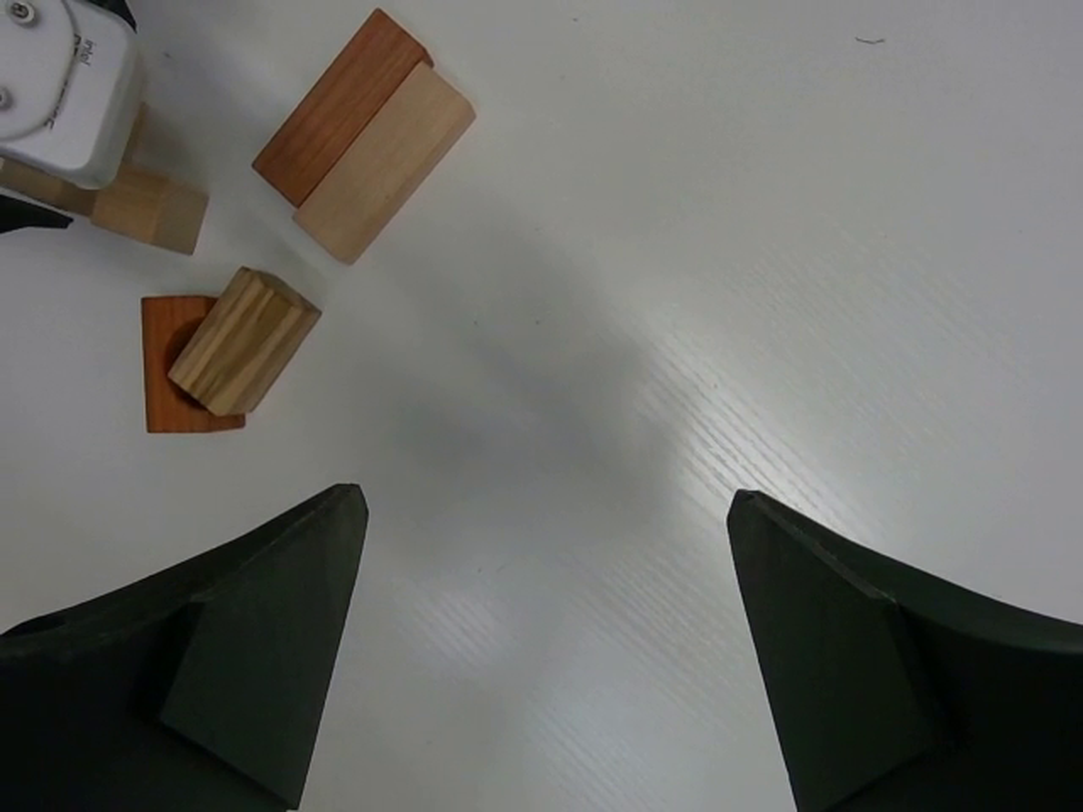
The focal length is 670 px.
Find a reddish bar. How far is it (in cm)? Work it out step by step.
Position in the image: (339, 110)
Edge pixels: (268, 182), (407, 34)
Span in pixels = sqrt((407 - 268)^2 + (182 - 34)^2) = 203 px
Physical span: about 8.8 cm
Depth = focal length * physical span / span in pixels = 670 * 8.8 / 203 = 29.0 cm
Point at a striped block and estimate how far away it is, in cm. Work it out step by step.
Position in the image: (247, 339)
Edge pixels: (205, 318), (280, 371)
Span in pixels = sqrt((280 - 205)^2 + (371 - 318)^2) = 92 px
Physical span: about 3.8 cm
Depth = focal length * physical span / span in pixels = 670 * 3.8 / 92 = 27.7 cm
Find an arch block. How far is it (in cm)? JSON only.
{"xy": [178, 398], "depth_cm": 28.6}
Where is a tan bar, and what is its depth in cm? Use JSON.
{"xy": [388, 163], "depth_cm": 28.7}
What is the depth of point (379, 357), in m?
0.306
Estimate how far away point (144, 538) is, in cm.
32.1
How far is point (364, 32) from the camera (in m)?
0.285
